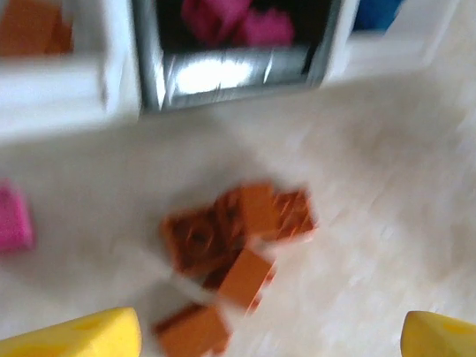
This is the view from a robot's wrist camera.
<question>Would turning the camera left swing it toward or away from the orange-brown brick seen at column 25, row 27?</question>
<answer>toward</answer>
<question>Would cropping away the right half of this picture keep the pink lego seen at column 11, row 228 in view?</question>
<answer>yes</answer>
